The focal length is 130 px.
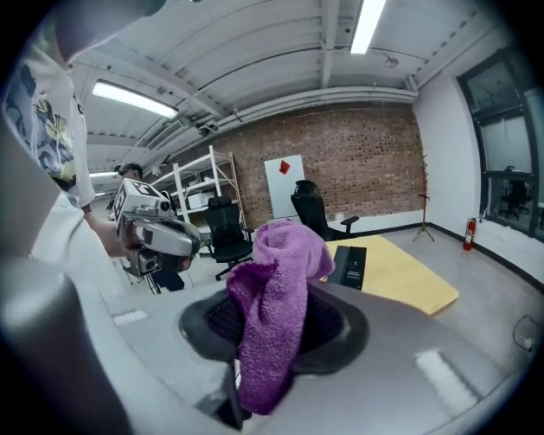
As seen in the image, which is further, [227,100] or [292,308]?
[227,100]

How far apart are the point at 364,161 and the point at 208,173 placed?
3.100 m

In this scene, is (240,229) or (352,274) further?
(240,229)

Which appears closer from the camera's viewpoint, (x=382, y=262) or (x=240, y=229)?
(x=382, y=262)

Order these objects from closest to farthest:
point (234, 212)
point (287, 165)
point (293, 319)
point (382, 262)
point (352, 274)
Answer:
point (293, 319)
point (352, 274)
point (382, 262)
point (287, 165)
point (234, 212)

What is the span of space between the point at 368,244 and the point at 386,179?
208.4 cm

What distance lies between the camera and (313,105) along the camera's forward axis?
1.792m

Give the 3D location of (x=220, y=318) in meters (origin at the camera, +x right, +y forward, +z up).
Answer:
(-0.031, 0.064, -0.060)

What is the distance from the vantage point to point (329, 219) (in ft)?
7.412

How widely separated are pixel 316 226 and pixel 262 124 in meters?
2.130

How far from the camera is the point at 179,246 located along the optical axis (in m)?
0.136

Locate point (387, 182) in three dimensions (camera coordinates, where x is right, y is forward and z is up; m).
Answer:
(2.065, 1.823, 0.612)

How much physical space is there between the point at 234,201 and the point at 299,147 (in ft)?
5.166

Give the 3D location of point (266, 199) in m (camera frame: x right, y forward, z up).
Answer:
(-0.099, 2.480, 0.348)

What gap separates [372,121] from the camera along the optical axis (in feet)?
5.353

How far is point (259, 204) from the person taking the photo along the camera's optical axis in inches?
100.24

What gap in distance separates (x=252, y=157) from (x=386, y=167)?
246.0cm

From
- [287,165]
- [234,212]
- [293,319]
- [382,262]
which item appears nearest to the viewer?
[293,319]

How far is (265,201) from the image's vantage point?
2493mm

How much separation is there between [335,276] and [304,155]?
7.132 feet

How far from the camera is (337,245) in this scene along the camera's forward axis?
2.304 feet

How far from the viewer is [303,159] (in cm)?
213.4

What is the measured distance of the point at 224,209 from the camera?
1818mm
